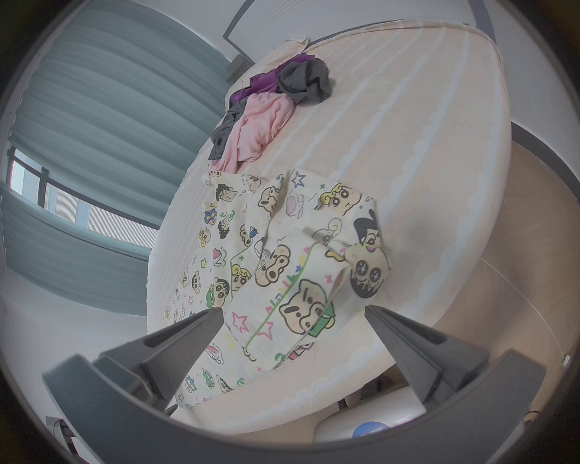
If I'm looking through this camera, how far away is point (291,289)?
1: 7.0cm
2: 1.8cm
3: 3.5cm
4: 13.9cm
4
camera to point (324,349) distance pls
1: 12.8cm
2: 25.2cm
1
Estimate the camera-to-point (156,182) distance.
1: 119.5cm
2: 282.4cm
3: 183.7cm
1
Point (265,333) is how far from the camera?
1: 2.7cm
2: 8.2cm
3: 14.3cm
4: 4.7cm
3
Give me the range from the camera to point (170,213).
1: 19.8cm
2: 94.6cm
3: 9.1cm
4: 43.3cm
2
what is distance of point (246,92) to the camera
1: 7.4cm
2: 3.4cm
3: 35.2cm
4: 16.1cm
3
